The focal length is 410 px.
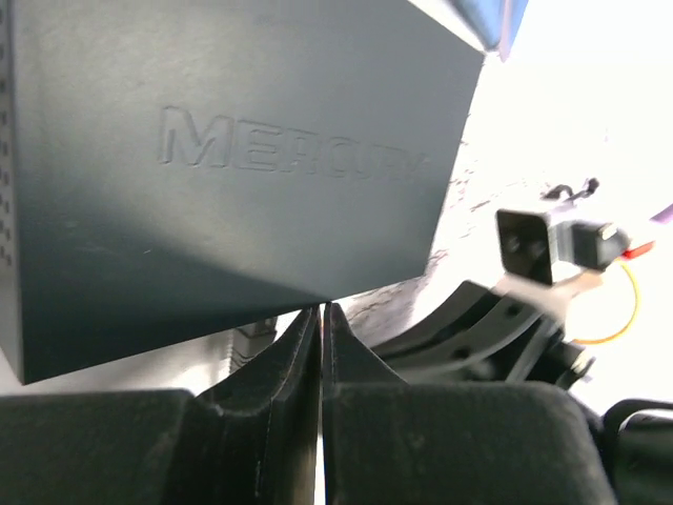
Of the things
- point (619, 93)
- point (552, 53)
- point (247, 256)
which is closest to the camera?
point (247, 256)

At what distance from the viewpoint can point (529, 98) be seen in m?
0.28

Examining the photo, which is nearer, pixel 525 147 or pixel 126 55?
pixel 126 55

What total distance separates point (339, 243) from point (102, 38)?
8.8cm

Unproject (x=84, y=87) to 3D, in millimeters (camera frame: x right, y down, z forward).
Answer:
(-44, -29, 70)

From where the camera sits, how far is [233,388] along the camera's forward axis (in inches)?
2.83

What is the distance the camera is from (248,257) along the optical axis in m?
0.11

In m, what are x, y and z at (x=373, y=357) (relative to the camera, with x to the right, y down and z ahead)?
(0.008, 0.022, 0.091)

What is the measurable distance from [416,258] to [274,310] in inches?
3.25

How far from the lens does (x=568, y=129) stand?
38.5 centimetres

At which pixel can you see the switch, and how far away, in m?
(231, 158), 0.098 m

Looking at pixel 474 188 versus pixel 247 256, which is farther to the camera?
pixel 474 188

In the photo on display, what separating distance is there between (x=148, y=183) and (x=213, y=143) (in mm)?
17

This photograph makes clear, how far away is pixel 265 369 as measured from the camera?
8.3cm

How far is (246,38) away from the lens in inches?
3.55

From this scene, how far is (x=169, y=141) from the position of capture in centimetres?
8.5

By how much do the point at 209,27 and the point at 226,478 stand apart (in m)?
0.08

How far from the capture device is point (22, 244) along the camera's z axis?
0.237 ft
